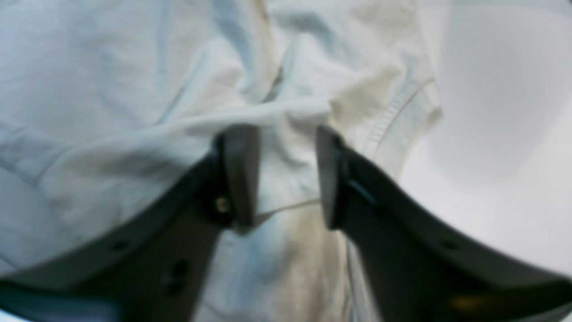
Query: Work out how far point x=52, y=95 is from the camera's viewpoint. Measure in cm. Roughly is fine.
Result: Estimated at 19 centimeters.
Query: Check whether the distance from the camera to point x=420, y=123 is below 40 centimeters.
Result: yes
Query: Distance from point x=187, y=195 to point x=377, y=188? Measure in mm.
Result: roughly 59 millimeters
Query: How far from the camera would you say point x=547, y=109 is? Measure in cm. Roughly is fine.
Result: About 19 centimeters from the camera.
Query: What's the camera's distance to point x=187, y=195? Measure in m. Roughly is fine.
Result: It's 0.08 meters away.
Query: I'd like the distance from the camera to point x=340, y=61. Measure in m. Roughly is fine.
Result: It's roughly 0.19 meters from the lens.
